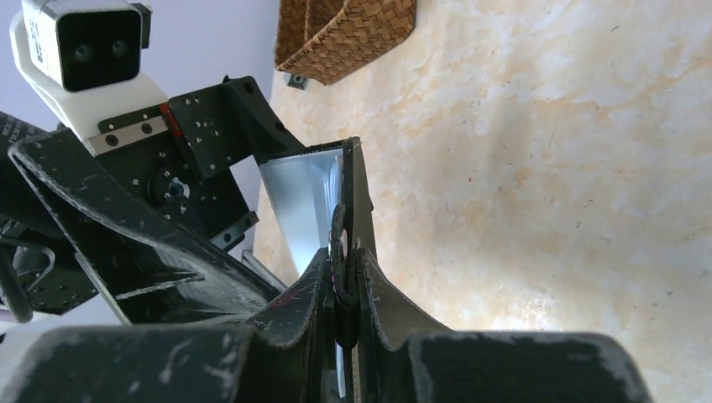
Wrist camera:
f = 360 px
| depth to the surface at (188, 119) | 0.211 m |
| estimated 3D distance, the surface at (651, 51) to the surface at (668, 151) | 0.056 m |
| the surface at (651, 51) camera range | 0.193 m |
| the surface at (284, 154) distance from viewpoint | 0.219 m |
| the surface at (676, 344) z-depth | 0.176 m |
